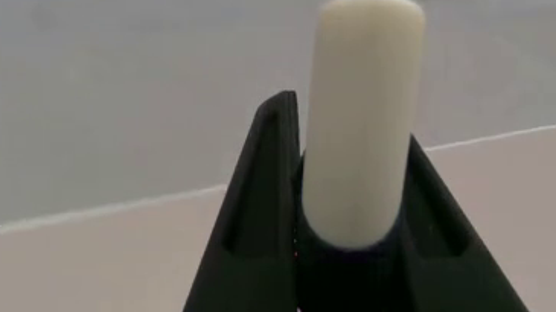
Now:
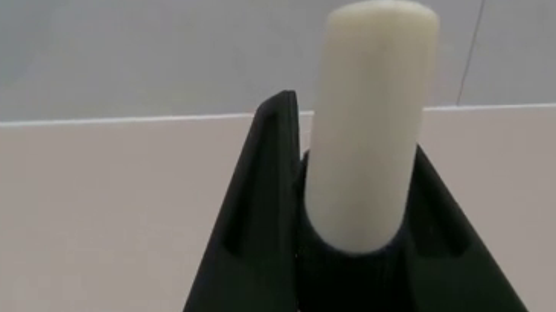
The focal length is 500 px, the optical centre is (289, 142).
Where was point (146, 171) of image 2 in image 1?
[58, 270]
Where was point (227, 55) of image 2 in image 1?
[124, 149]
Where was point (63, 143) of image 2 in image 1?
out of view
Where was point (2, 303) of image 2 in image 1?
out of view
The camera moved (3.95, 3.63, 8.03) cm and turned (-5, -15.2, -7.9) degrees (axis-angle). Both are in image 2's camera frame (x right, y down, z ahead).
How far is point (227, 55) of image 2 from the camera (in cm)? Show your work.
In image 1: (124, 149)
Lens distortion: small
Corrected for the turn = (124, 149) rotated by (5, 15.2, 7.9) degrees = (265, 93)
Disparity in x = 265 - 227 = 38 px
Pixels from centre = 265 - 289 = -24 px
Depth = (focal length · move right - pixels from centre · move ahead) / disparity = (500 · 3.95 - (-24) · 8.03) / 38 = (1975 - (-192.72)) / 38 = 2167.72 / 38 = 57.0 cm
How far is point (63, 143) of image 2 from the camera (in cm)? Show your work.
In image 1: out of view, so can't triangulate
Depth ≈ 59.6 cm
